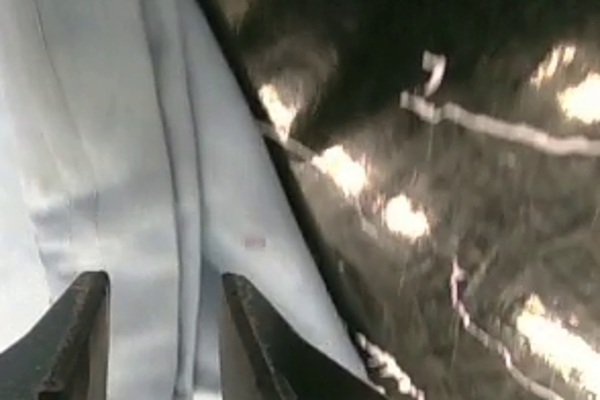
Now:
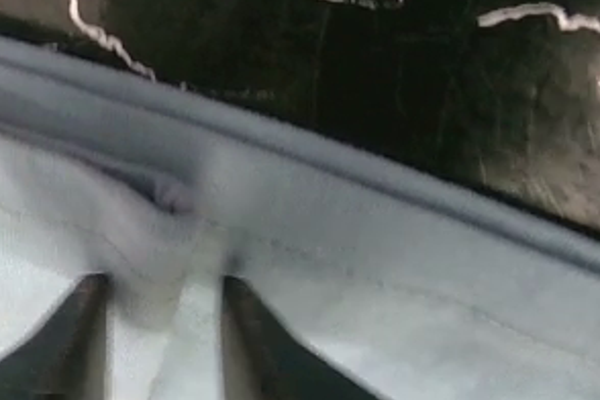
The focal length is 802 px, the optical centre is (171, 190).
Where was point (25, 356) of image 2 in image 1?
on the gripper
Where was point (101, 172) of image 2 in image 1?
out of view
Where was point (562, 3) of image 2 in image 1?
out of view
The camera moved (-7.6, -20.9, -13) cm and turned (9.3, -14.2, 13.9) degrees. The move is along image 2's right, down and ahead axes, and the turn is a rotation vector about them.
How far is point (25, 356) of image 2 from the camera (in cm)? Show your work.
Same point in image 1: it moves with the camera, so can't triangulate
Depth by eye: about 10.4 cm
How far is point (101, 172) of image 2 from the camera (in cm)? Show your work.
Same point in image 1: out of view, so can't triangulate
Depth by eye: about 13.8 cm
